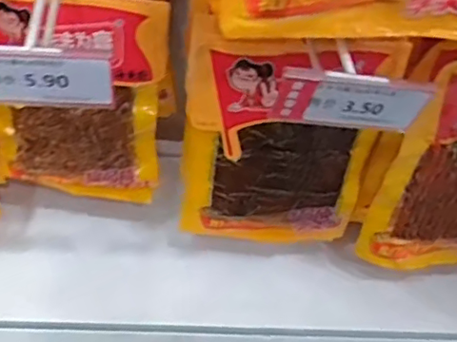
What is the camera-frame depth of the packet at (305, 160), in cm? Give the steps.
Edge pixels: (181, 227), (409, 44)
Real size across the line of sight ≈ 27.7 cm
Apparent size = √((409 − 181)² + (227 − 44)²) = 292 px
Focal length ≈ 600 px
Distance = focal length × real size / apparent size = 600 × 27.7 / 292 = 56.9 cm
